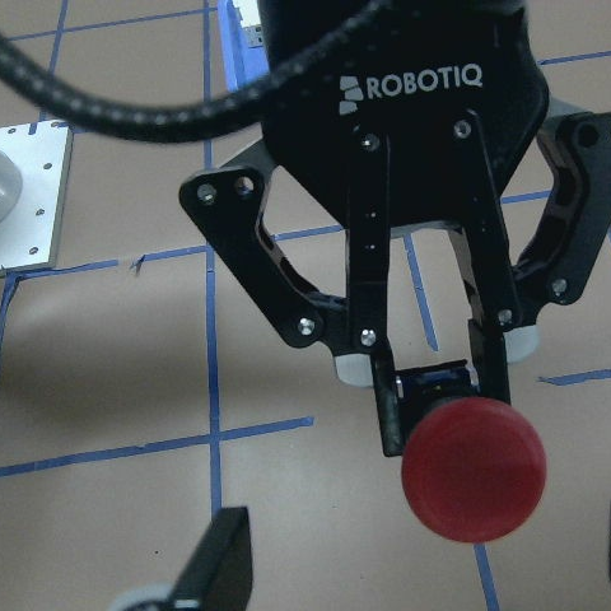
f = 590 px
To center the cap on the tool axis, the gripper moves 0.013 m right and 0.012 m up.
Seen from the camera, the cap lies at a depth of 0.163 m.
